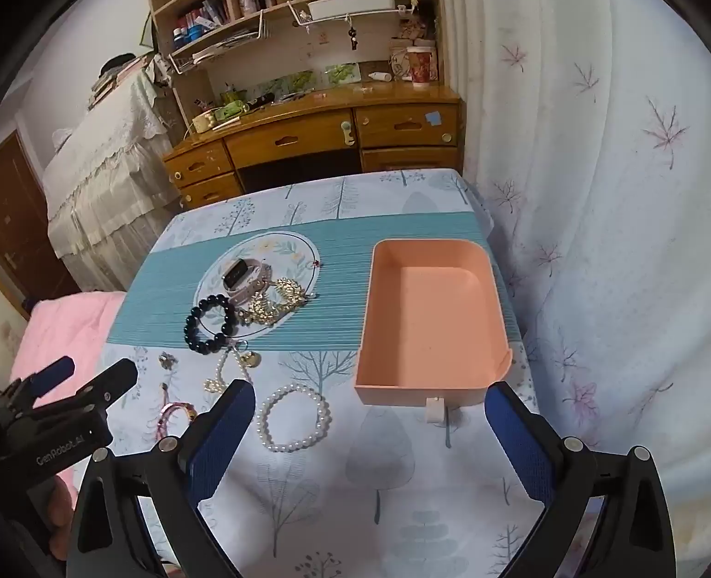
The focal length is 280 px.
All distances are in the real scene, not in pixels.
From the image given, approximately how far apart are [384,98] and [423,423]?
0.924 meters

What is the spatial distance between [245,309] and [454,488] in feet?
1.063

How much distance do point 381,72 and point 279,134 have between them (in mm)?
607

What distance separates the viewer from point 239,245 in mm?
456

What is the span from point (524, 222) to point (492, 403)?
489 millimetres

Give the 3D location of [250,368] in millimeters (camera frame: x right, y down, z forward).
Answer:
(-121, 90, 299)

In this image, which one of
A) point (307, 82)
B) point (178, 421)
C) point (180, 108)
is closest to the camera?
point (178, 421)

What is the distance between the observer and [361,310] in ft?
1.069

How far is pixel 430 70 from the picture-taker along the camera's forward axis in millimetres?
815

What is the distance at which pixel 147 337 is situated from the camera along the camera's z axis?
1.188 ft

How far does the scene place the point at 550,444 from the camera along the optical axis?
5.9 cm

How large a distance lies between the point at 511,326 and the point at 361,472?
0.719ft

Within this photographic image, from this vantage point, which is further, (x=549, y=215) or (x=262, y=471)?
(x=549, y=215)

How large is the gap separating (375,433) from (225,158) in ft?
3.662

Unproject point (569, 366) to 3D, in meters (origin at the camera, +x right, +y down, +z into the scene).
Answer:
(0.333, 0.116, 0.335)

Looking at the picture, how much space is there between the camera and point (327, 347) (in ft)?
0.990

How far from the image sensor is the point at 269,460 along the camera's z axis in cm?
22.8

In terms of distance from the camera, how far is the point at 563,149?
0.301m

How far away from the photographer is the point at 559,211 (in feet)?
1.274

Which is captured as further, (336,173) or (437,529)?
(336,173)

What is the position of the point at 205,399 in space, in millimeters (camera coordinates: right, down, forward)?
(-180, 127, 280)

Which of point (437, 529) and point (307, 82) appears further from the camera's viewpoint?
point (307, 82)

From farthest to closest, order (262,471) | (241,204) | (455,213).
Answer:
(241,204)
(455,213)
(262,471)
